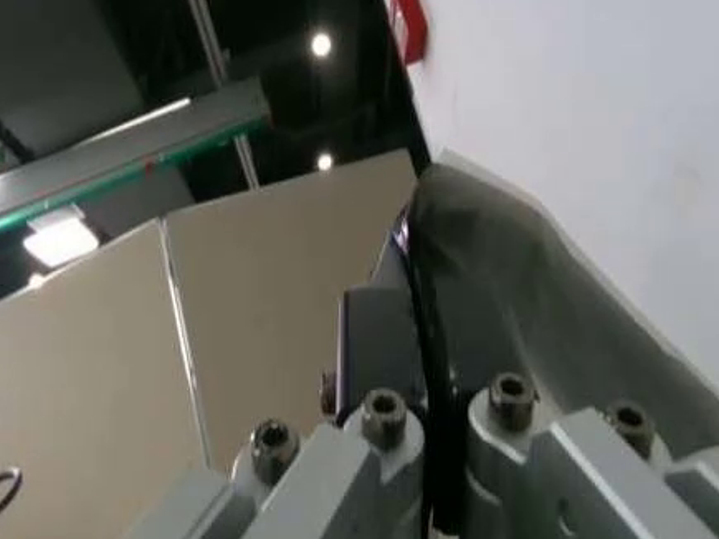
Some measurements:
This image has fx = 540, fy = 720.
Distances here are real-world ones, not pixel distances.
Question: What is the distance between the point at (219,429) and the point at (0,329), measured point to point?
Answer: 1.13 meters

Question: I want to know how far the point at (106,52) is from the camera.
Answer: 3.97 meters

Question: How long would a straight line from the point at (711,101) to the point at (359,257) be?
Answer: 2.24 meters

